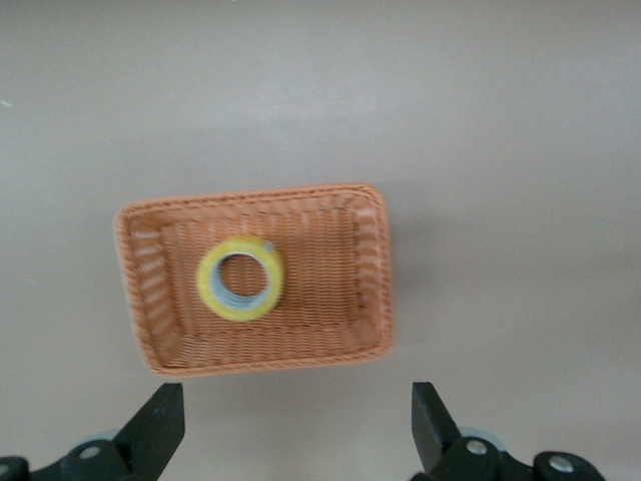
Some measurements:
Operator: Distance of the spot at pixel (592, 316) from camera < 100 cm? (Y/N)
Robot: Y
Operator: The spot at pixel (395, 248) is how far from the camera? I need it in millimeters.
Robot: 555 mm
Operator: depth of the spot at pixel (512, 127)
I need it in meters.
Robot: 0.532 m
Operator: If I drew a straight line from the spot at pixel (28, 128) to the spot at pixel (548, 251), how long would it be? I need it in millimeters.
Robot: 744 mm
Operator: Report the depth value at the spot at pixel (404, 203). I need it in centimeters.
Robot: 54.5 cm
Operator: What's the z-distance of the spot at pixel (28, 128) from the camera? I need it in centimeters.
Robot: 51.8 cm
